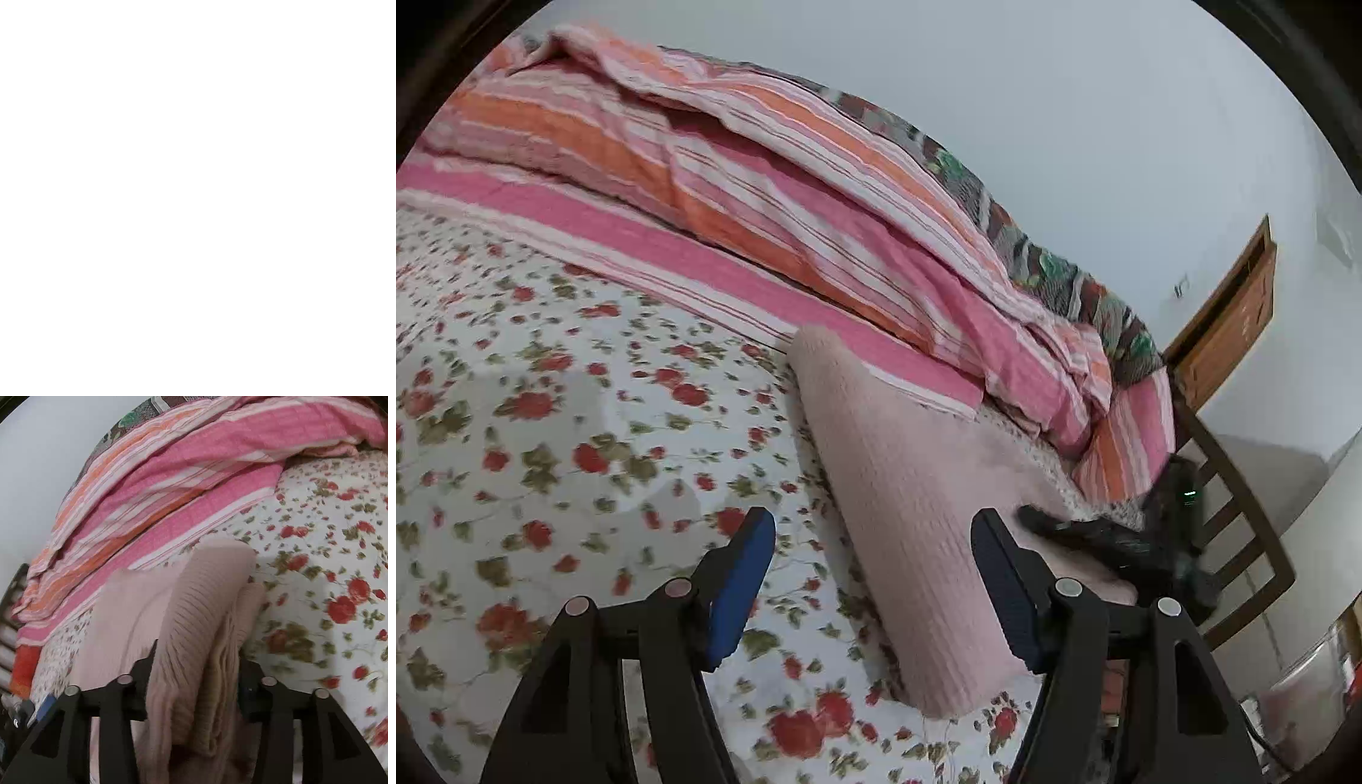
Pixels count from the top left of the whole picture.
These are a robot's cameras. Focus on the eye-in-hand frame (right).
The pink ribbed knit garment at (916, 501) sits 0.189 m from the camera.
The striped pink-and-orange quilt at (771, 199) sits 0.306 m from the camera.
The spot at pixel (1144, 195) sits 0.686 m from the camera.
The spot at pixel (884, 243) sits 0.367 m from the camera.
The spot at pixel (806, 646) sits 0.140 m from the camera.
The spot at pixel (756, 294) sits 0.331 m from the camera.
